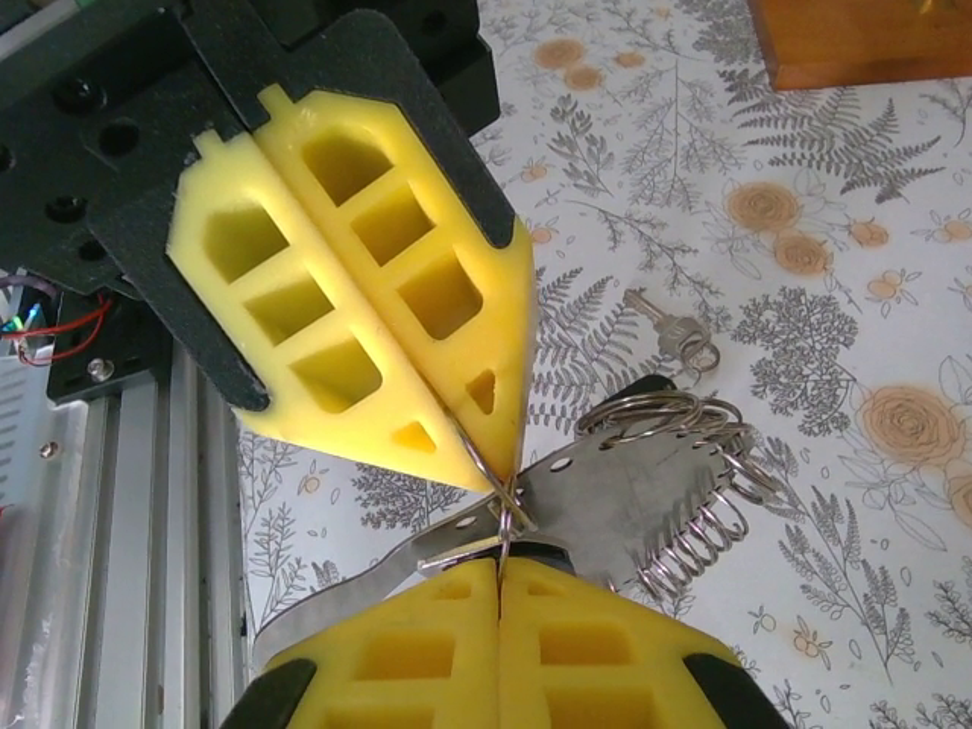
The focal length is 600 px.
From the camera, how far is the silver key?
[A] 21.7 cm
[B] 11.0 cm
[C] 30.4 cm
[D] 15.4 cm
C
Left or right: which way must the jaws travel to line up with the silver key?
[A] left
[B] right
B
